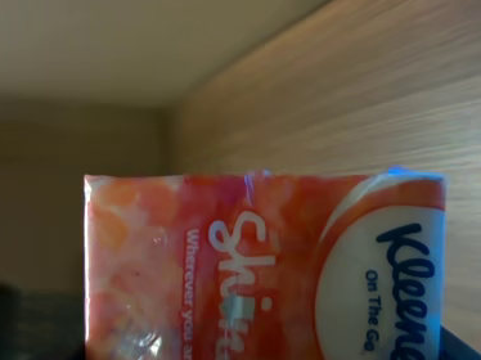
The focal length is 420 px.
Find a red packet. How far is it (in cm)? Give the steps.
Pixel: (263, 277)
Opposite edges: (87, 289), (442, 286)
Span in pixels = sqrt((442 - 87)**2 + (289 - 286)**2) = 355 px
Physical span ~ 6.1 cm
Depth = focal length * physical span / span in pixels = 420 * 6.1 / 355 = 7.2 cm
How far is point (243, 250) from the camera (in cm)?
7.2
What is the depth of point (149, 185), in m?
0.075
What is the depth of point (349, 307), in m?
0.069
